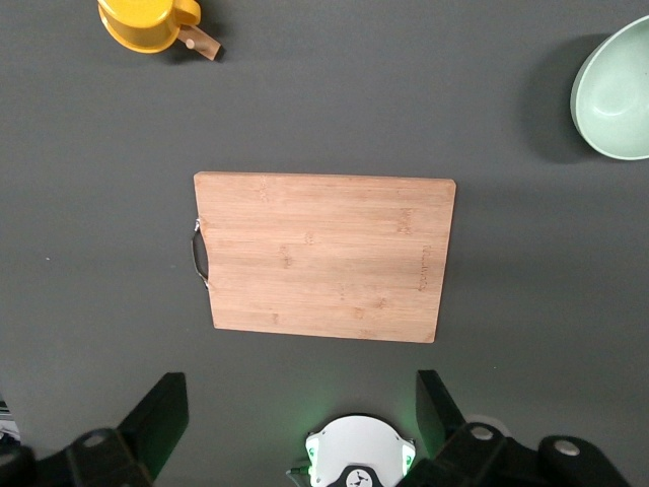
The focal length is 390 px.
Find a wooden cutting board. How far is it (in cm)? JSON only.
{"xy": [322, 256], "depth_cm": 53.1}
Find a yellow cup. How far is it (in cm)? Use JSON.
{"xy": [145, 25], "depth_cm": 36.0}
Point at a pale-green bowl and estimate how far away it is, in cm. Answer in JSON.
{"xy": [609, 98], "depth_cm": 42.5}
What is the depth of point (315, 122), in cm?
47.5
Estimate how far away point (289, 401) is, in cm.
65.2
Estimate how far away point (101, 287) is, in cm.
60.0
